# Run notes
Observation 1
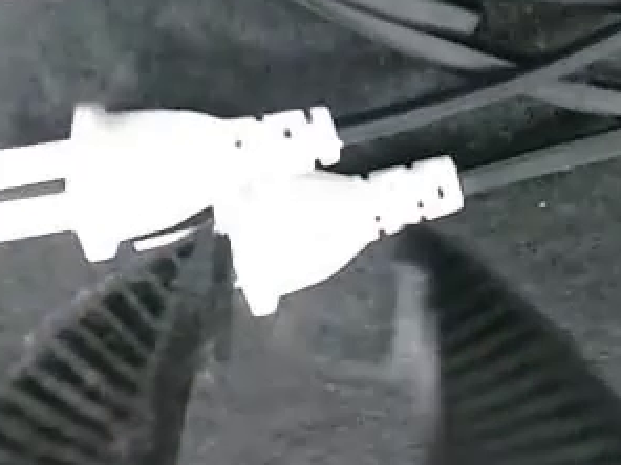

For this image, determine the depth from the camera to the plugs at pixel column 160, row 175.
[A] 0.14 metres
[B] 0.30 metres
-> [A]
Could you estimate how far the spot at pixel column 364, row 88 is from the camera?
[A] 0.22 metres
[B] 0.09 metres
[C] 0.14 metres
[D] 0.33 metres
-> [C]
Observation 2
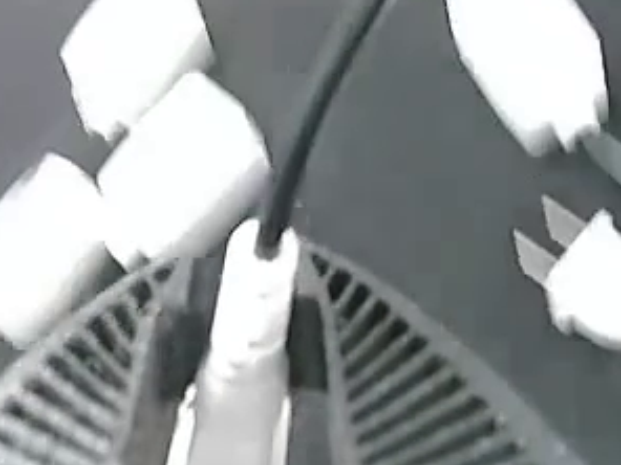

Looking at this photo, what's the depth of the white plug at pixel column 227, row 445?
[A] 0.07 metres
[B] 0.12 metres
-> [B]
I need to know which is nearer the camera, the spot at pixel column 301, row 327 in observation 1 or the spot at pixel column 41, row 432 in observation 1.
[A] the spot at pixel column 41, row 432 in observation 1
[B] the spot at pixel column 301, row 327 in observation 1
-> [A]
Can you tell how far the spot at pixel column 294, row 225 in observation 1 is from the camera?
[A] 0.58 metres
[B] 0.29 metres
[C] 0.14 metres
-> [C]
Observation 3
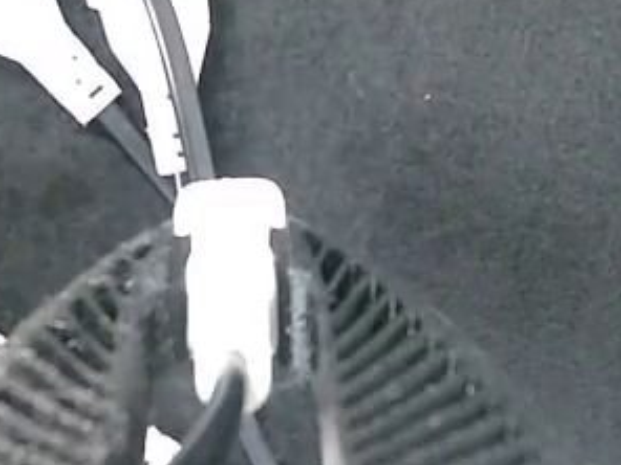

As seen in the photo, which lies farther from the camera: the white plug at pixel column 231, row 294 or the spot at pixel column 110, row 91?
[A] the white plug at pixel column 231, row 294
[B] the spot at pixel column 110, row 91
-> [B]
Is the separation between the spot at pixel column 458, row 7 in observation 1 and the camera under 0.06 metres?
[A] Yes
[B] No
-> [B]
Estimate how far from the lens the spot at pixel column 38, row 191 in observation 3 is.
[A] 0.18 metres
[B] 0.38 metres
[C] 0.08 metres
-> [A]
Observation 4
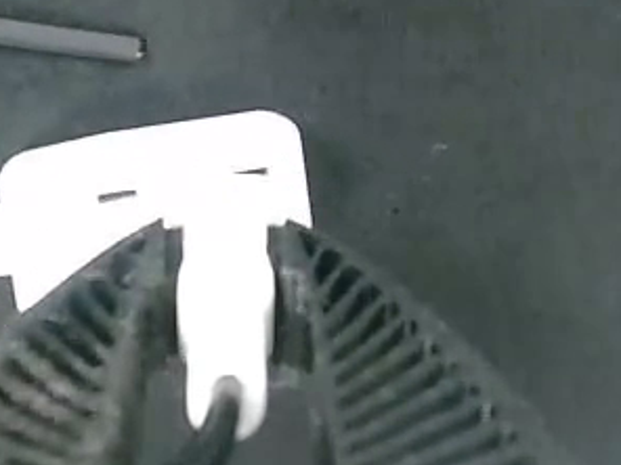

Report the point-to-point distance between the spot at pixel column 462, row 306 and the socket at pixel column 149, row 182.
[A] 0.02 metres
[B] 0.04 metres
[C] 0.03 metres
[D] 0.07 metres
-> [D]
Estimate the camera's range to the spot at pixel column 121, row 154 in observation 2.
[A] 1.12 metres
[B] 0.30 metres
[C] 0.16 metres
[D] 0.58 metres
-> [B]
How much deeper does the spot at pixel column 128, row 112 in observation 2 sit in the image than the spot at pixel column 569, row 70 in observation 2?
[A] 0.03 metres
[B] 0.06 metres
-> [B]
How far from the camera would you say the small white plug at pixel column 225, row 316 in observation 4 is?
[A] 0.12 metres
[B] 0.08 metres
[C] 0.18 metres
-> [A]
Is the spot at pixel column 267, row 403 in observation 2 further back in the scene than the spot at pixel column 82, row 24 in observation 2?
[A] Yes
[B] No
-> [B]
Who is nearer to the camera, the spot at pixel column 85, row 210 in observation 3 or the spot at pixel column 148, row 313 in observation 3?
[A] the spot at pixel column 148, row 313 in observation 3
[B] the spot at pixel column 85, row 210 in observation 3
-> [A]
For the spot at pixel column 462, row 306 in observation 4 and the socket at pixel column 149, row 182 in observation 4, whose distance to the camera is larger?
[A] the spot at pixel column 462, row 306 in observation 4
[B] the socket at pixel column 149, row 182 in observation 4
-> [A]
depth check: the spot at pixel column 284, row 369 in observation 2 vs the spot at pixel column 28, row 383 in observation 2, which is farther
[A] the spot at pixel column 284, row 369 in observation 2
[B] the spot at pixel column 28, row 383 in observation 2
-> [A]
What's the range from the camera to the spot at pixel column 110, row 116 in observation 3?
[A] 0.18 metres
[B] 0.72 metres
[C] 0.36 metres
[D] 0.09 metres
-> [A]
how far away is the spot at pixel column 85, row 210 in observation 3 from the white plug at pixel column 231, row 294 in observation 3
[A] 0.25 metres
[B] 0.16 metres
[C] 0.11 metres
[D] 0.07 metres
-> [D]
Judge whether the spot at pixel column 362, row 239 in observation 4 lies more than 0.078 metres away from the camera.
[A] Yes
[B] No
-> [A]
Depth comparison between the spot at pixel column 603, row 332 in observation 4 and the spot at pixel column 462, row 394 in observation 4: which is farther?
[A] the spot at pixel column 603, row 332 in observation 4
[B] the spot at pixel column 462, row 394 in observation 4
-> [A]
